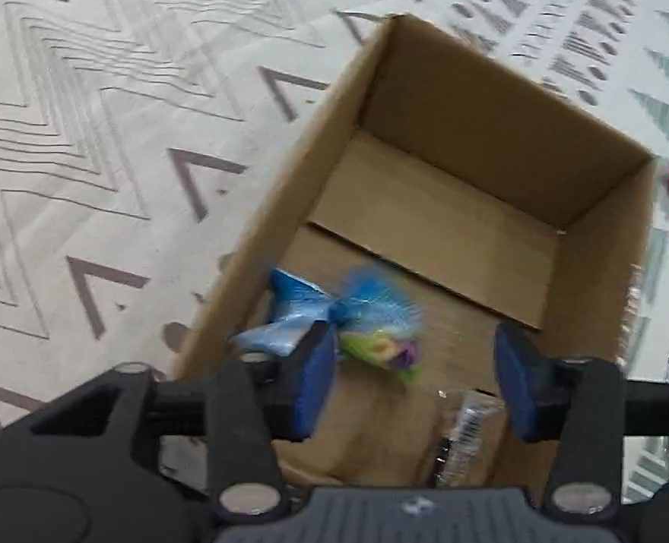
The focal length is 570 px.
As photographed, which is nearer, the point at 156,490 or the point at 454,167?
the point at 156,490

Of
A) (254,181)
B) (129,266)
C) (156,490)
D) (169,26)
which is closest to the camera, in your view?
(156,490)

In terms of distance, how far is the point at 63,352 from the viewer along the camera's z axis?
253mm

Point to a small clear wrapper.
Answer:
[461,430]

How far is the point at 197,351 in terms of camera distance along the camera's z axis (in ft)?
0.603

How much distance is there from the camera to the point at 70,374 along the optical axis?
0.251 metres

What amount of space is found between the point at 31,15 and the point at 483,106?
299 mm

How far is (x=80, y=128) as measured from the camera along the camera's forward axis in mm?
293

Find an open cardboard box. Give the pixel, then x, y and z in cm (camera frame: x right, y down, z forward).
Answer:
[484, 117], at (7.6, -7.9, 27.4)

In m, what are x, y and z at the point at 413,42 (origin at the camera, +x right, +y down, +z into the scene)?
(0.036, -0.109, 0.251)

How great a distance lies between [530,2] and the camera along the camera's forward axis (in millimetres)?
439

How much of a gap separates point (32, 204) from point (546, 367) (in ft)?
0.886

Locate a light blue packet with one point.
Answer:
(289,309)

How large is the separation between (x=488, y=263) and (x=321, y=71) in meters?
0.159

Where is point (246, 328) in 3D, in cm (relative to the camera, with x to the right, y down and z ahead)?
(-3.9, 2.6, 25.0)

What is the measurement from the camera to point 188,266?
0.923ft

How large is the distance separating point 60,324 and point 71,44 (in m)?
0.178

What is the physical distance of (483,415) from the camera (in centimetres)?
25.7

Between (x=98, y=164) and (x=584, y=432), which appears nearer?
(x=584, y=432)

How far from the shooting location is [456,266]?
0.302m
